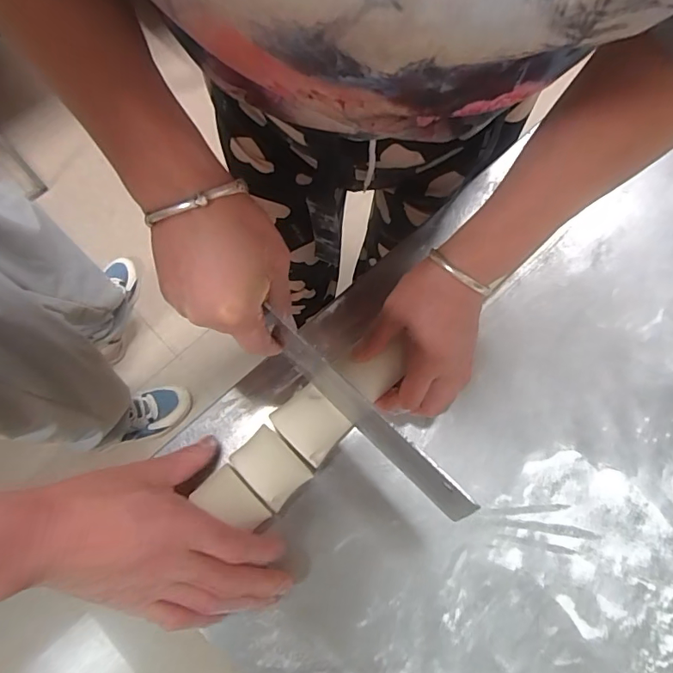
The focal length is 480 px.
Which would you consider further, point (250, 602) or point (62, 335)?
point (62, 335)

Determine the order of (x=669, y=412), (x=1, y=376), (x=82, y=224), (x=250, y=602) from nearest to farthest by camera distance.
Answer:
(x=250, y=602) → (x=669, y=412) → (x=1, y=376) → (x=82, y=224)

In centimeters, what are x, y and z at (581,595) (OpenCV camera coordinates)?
(19.2, 20.2, 37.0)

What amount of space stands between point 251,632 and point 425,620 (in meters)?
0.132

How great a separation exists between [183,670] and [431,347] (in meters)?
0.998

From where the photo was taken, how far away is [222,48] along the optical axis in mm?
243

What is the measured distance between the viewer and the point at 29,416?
605 millimetres

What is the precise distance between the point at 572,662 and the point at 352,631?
0.543 feet

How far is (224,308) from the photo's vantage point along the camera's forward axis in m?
0.278

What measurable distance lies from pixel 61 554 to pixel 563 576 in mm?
359

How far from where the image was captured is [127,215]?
4.097 ft

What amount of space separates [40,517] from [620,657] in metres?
0.418

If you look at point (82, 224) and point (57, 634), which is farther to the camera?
point (82, 224)

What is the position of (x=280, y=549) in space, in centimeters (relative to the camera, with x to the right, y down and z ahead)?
(-4.2, 16.0, 36.0)

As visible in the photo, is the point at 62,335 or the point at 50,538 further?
the point at 62,335

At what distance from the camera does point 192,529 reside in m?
0.319

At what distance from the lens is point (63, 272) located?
80.2cm

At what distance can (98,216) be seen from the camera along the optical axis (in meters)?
1.251

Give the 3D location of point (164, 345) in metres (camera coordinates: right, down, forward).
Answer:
(-0.436, 0.022, 1.226)

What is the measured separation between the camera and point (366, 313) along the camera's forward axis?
449 millimetres

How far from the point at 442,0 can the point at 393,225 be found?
1.749 ft

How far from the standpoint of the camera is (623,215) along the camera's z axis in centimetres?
47.3

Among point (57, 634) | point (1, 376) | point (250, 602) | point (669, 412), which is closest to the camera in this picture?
point (250, 602)
